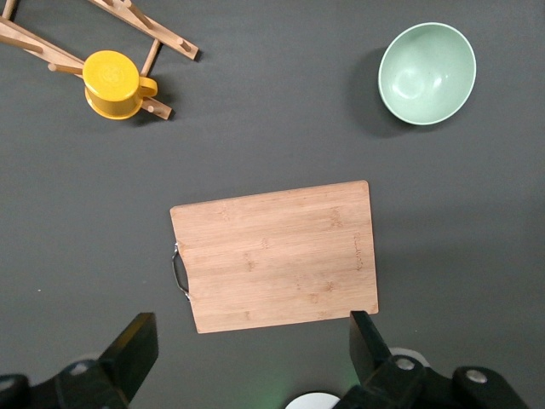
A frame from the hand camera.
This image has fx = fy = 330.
the cutting board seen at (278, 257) depth along approach from the jaw tips (centimetres):
39.4
sideways alignment to the cutting board (centimetres; count left as positive):
-1.6
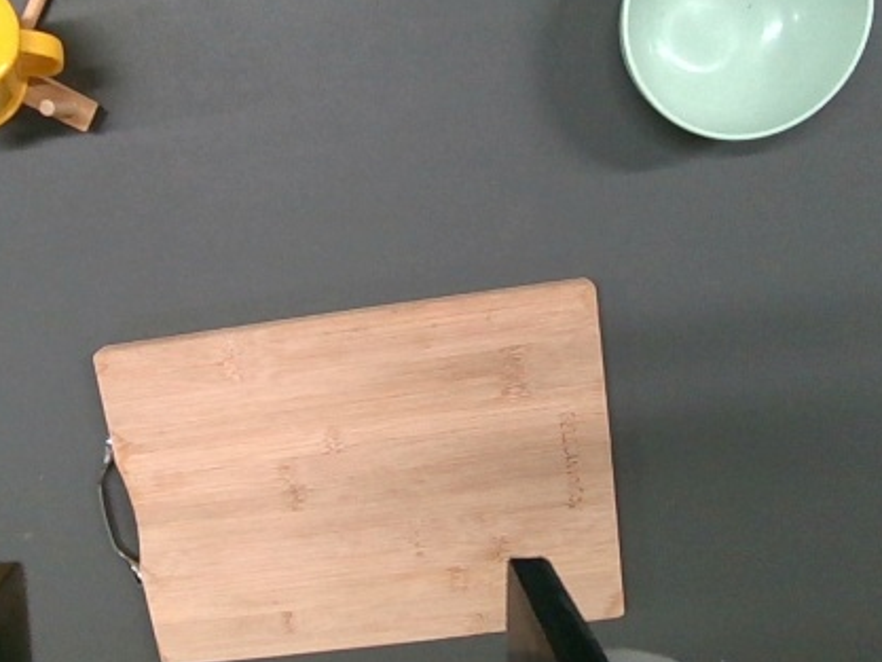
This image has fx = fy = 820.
the cutting board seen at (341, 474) depth along approach from the jaw tips (centimetres):
38.0
sideways alignment to the cutting board (centimetres; count left as positive):
-2.3
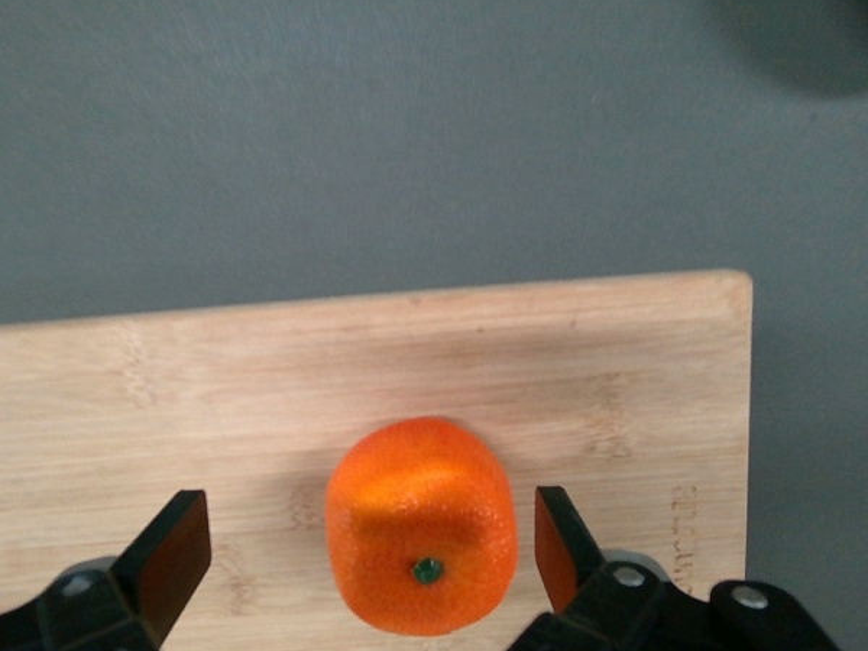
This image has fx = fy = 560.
the cutting board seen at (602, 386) depth along approach from the jaw tips (centimetres):
5.5
sideways alignment to the orange (centimetres; positive means left):
-1.4
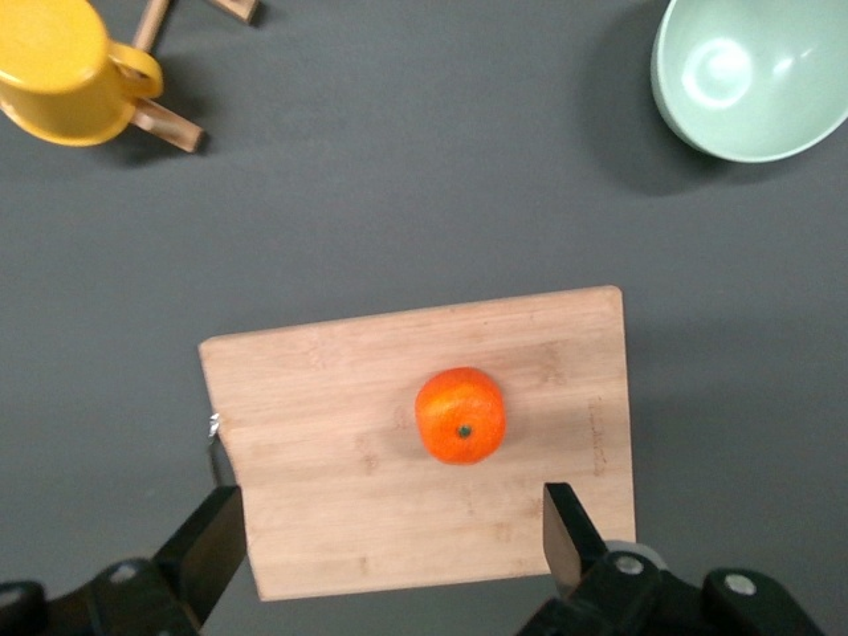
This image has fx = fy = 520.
the orange depth along approach from the jaw tips (centimetres):
18.8
sideways alignment to the cutting board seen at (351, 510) (centimetres; count left as positive):
5.4
